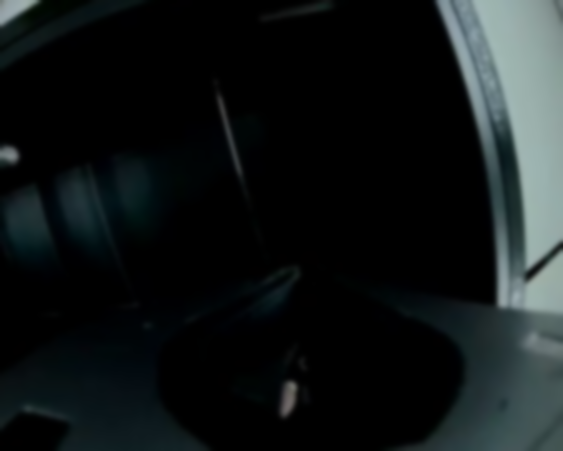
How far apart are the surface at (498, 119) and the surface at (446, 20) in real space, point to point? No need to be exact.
~7 centimetres
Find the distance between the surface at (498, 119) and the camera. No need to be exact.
~11 centimetres
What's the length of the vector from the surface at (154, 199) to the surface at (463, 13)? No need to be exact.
~45 centimetres
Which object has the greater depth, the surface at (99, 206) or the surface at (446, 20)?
the surface at (99, 206)
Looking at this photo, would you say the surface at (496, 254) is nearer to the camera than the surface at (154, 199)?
yep
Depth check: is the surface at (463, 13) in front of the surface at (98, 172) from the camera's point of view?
yep
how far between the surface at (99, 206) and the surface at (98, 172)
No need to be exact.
~6 centimetres
